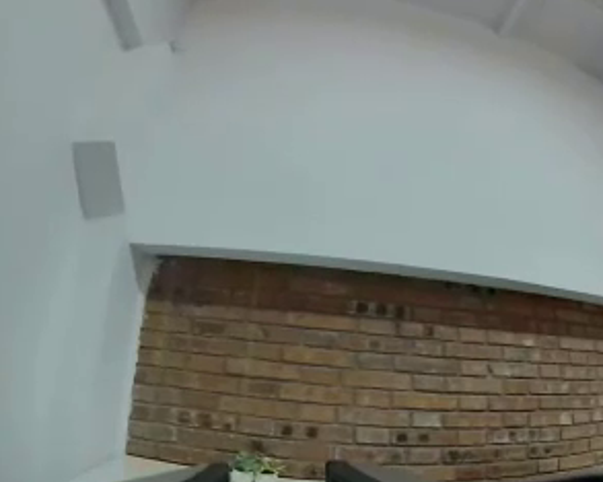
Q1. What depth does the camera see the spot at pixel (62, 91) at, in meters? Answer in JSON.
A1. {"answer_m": 0.721}

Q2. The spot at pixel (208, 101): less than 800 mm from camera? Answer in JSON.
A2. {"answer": false}

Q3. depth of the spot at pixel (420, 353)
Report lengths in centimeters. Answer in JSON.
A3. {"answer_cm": 95.3}

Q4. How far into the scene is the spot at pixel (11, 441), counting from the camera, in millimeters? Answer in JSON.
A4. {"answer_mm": 448}

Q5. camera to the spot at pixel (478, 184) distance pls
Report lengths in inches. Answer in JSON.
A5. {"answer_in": 42.9}

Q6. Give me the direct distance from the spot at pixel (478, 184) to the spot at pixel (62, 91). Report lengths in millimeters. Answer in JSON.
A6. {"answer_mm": 1358}

